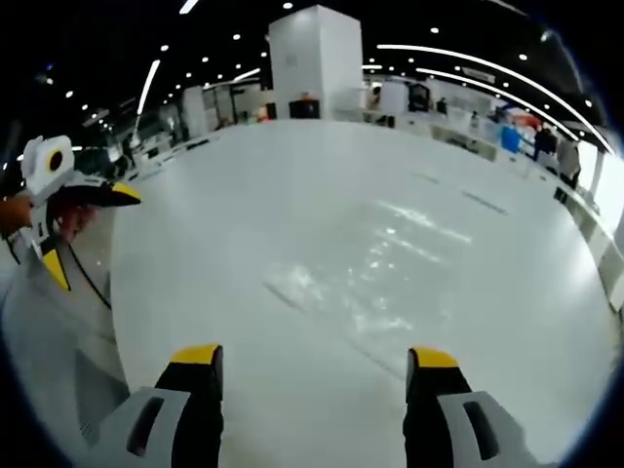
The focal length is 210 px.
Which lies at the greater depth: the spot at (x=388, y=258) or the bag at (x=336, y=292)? the spot at (x=388, y=258)
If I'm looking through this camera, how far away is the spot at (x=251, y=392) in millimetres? 122 millimeters
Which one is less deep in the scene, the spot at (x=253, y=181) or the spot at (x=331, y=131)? the spot at (x=253, y=181)
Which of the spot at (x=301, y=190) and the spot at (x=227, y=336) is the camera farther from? the spot at (x=301, y=190)
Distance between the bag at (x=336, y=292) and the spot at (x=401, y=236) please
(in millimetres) 123 millimeters
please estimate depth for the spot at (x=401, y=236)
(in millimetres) 250 millimeters
